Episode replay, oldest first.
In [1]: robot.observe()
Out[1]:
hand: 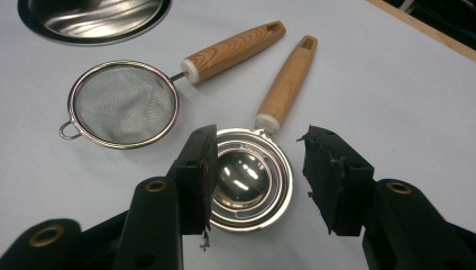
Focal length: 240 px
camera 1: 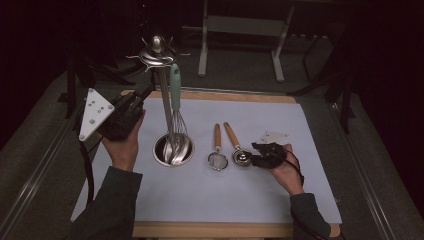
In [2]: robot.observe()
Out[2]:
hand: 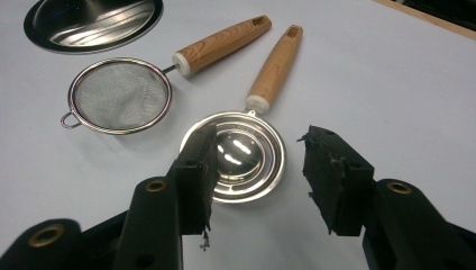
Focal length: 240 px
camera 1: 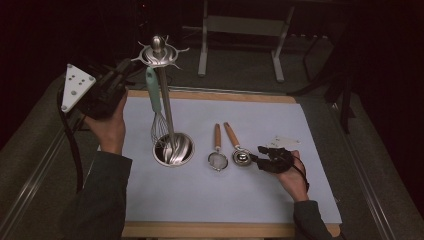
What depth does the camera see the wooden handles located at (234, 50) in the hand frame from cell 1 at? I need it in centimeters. 20.8
